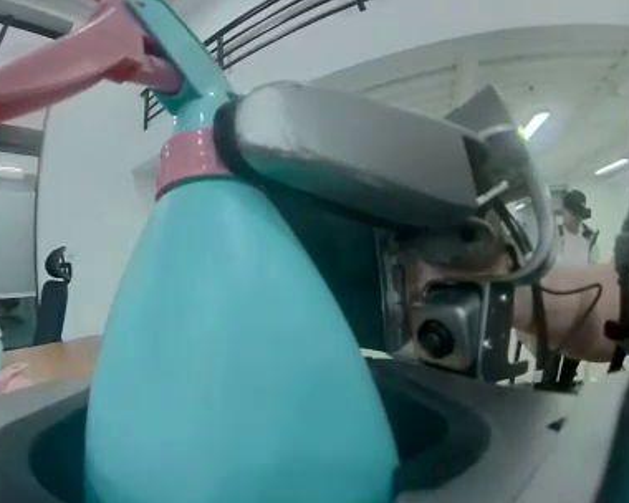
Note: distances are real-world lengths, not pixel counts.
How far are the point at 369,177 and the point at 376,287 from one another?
0.062 meters

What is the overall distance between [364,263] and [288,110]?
7.1 cm

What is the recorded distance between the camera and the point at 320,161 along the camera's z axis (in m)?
0.058

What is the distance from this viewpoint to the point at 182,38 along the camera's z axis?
0.246 feet

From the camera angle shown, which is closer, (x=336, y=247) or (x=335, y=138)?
(x=335, y=138)

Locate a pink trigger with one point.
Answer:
(50, 76)

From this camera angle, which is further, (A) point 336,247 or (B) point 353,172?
(A) point 336,247

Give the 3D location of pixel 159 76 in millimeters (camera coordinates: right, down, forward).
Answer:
(-54, -68, 70)

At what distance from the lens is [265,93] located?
0.194 ft

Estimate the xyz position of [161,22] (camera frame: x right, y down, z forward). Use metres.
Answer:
(-0.056, -0.097, 0.068)

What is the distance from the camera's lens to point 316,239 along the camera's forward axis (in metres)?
0.106

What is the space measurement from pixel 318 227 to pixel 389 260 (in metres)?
0.033

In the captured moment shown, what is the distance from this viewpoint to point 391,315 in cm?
11.0

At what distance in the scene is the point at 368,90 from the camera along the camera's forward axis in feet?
4.828

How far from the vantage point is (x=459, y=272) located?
8.7cm

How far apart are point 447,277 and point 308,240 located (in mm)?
55

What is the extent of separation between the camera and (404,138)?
2.44 inches
